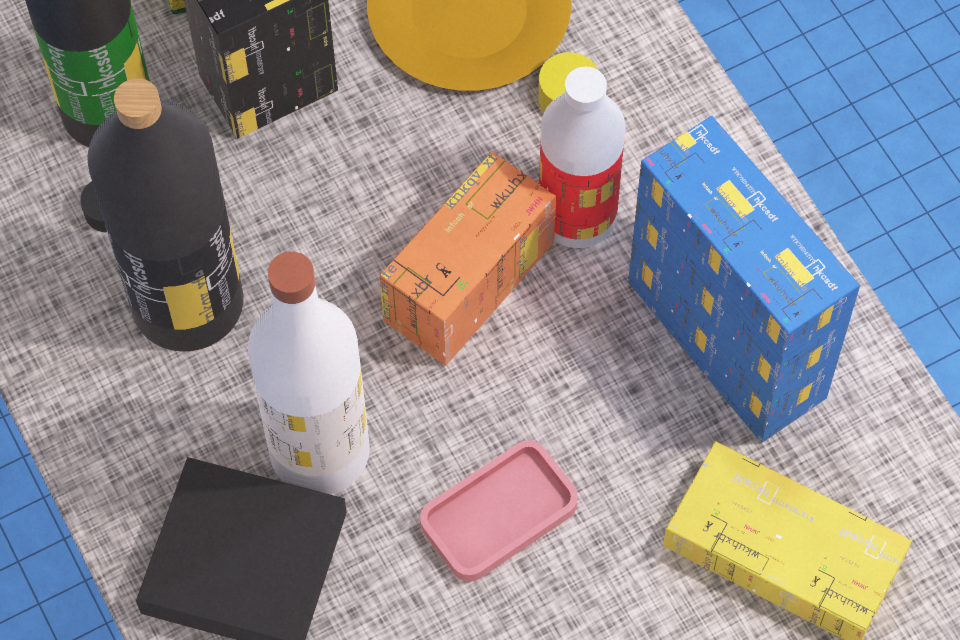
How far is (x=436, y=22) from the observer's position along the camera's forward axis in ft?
6.823

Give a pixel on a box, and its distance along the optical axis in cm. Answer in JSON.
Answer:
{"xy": [786, 543], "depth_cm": 184.8}

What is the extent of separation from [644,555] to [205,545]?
0.325m

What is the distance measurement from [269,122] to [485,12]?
0.202 m

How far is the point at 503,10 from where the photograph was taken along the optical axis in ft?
6.838

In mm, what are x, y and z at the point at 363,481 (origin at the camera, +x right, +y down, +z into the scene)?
(-88, 122, 1911)

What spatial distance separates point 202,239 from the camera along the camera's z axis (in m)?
1.814

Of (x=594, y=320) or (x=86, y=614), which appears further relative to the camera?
(x=86, y=614)

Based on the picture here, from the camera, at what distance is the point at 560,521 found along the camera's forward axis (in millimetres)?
1890

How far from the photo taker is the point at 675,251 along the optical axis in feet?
6.062

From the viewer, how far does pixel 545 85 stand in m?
2.021

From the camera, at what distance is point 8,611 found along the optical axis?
2607 millimetres

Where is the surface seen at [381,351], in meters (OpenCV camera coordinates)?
(-0.076, 0.024, 1.957)

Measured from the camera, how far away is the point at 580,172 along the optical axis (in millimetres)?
1883

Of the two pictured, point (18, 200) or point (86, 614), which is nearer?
point (18, 200)

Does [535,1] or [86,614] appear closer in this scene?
[535,1]

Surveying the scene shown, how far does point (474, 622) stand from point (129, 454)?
294 millimetres

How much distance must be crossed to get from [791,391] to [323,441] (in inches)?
13.61
